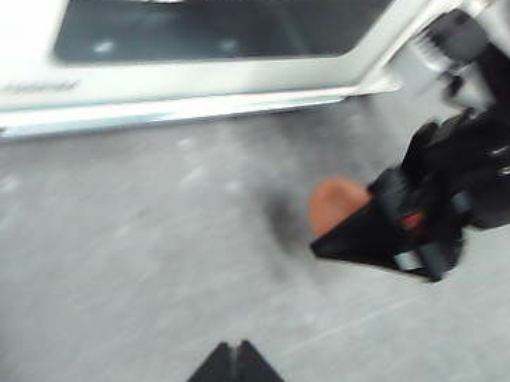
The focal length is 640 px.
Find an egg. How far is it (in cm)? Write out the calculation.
Location: (338, 203)
Edges: (308, 218), (356, 183)
Span in pixels = √((356 - 308)² + (218 - 183)²) = 59 px
Physical span ≈ 3.9 cm
Depth = focal length × physical span / span in pixels = 640 × 3.9 / 59 = 42.3 cm
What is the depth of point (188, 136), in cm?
44.5
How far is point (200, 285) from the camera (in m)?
0.385
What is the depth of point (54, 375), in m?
0.318
